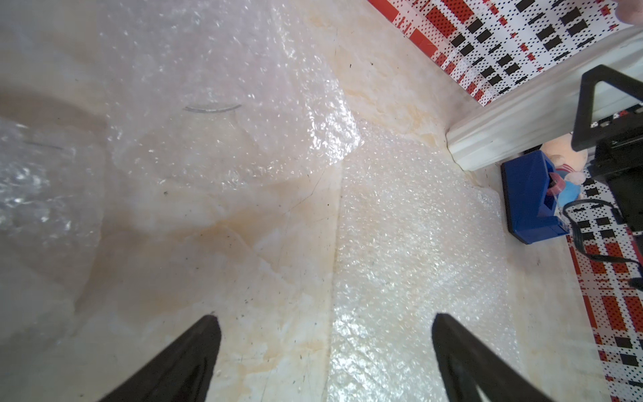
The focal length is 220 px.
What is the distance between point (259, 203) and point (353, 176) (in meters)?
0.11

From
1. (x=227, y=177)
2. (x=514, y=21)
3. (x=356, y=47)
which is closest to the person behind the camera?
(x=227, y=177)

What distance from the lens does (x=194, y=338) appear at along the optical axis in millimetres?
78

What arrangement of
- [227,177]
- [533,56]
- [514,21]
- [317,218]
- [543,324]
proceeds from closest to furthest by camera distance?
[227,177], [317,218], [543,324], [514,21], [533,56]

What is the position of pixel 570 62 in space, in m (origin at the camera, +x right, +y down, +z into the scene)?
(0.280, -0.145, 0.255)

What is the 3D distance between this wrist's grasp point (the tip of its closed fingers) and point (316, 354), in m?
0.10

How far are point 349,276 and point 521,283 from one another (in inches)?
13.90

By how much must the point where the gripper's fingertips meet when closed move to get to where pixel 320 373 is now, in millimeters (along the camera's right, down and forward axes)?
(-3, 74, 76)

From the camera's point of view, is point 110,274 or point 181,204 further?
point 181,204

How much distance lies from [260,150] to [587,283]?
2.704 feet

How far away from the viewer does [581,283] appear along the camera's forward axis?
557 mm

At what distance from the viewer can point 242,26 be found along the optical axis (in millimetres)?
119

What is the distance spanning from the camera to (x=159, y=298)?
13.7cm

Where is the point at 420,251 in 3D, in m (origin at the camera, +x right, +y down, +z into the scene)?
(0.113, 0.058, 0.264)

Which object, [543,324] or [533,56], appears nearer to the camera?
[543,324]

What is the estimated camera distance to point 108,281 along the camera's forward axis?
12.7 centimetres

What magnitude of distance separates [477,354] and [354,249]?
14.9cm

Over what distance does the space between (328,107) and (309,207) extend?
0.275 ft

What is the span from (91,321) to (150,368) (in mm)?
93

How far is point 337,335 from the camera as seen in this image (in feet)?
0.61

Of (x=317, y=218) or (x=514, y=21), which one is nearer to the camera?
(x=317, y=218)

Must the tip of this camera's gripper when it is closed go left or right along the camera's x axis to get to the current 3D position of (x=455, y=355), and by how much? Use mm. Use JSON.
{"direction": "right", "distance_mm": 46}

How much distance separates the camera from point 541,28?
422 millimetres

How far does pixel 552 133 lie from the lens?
0.29 metres

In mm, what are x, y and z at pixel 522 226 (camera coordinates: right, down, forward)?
(342, 45, 387)

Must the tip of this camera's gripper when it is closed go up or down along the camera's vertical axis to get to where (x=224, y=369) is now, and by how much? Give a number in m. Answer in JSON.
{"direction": "down", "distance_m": 0.051}

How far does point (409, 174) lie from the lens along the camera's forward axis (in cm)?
29.5
